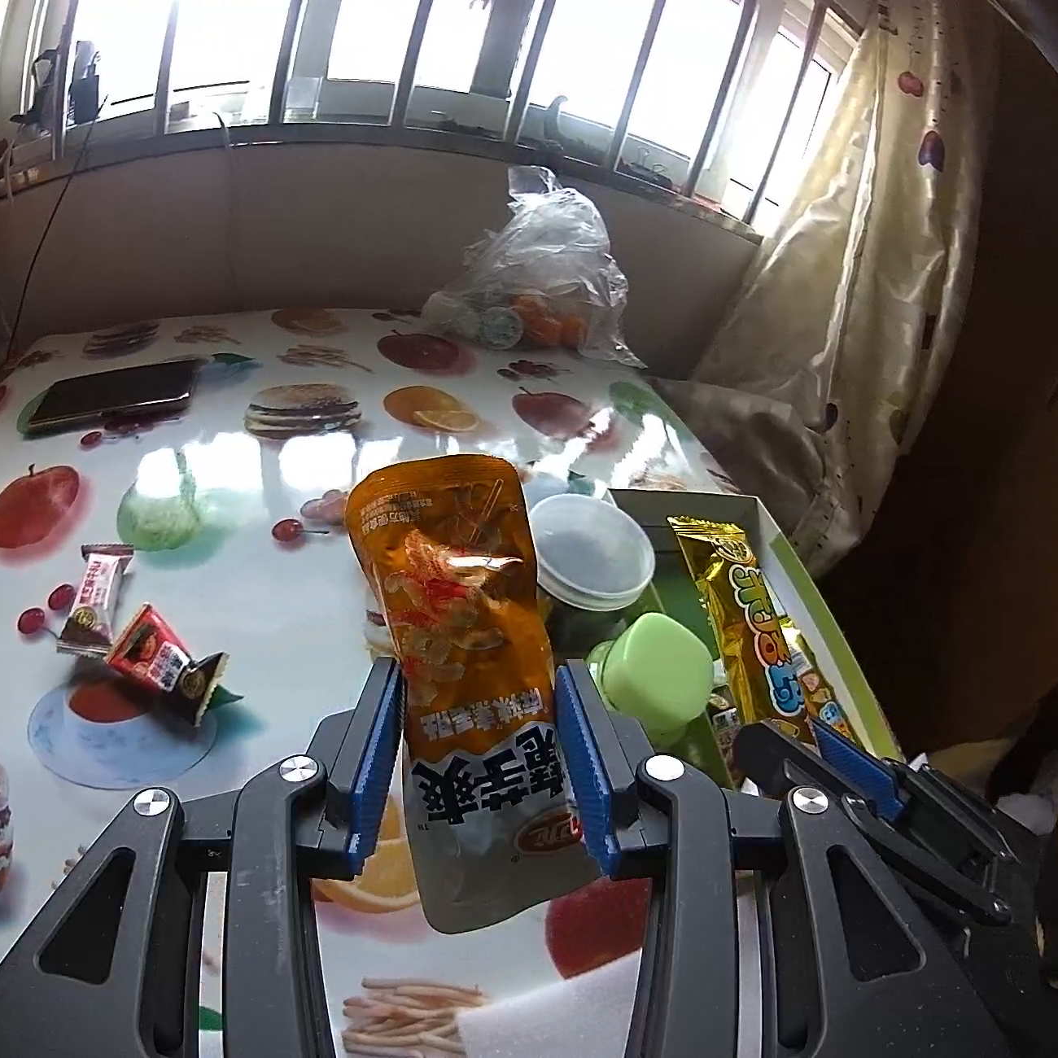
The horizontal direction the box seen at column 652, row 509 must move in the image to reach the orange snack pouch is left.
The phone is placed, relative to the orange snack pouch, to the left in this shot.
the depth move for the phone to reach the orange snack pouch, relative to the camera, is closer
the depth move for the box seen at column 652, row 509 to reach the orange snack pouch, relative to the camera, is closer
